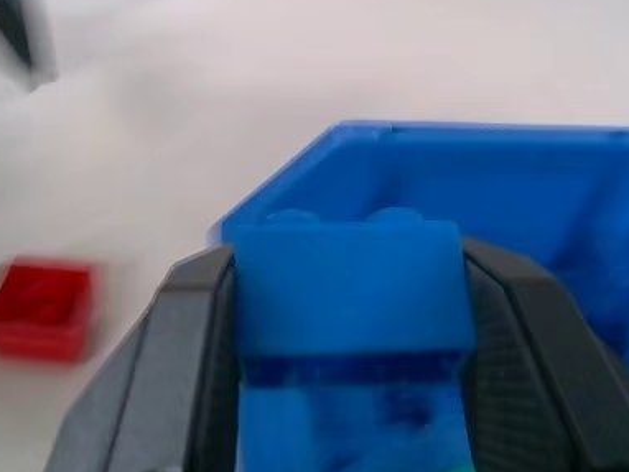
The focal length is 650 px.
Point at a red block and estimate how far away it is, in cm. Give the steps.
Location: (35, 316)
Edge pixels: (33, 359), (41, 259)
Size in the image = sqrt((41 - 33)^2 + (359 - 259)^2) = 100 px
Real size ≈ 3.5 cm
Depth = focal length * real size / size in the image = 650 * 3.5 / 100 = 22.8 cm
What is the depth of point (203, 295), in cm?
7.6
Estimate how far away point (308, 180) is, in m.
0.22
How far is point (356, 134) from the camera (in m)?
0.21
